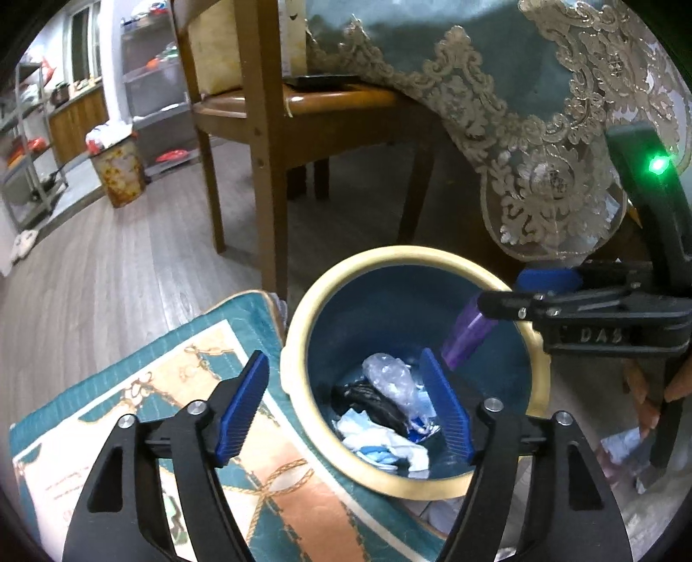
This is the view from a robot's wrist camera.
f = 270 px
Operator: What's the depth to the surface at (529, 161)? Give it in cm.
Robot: Roughly 21.0 cm from the viewpoint.
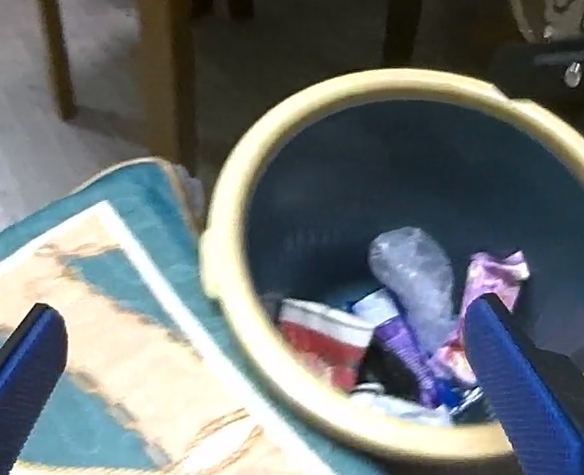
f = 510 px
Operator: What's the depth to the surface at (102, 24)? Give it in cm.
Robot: Roughly 85.2 cm from the viewpoint.
